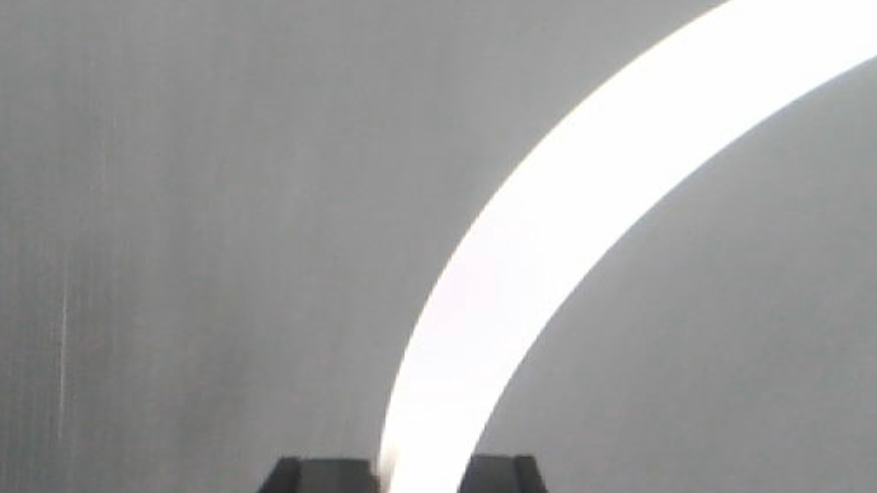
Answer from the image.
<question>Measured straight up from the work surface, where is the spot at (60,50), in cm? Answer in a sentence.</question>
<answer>It's 0.0 centimeters up.</answer>
